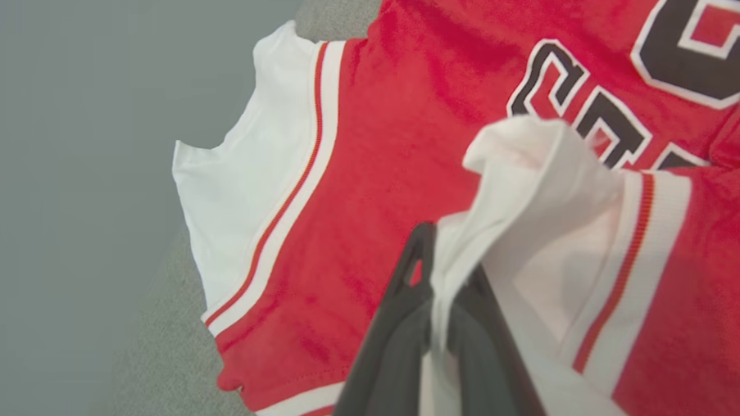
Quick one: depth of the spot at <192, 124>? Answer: ~53.3cm
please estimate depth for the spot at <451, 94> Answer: ~17.4cm
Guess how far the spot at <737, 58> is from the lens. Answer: ~11.7cm
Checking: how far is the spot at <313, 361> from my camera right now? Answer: ~17.2cm
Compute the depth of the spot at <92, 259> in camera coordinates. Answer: ~52.9cm
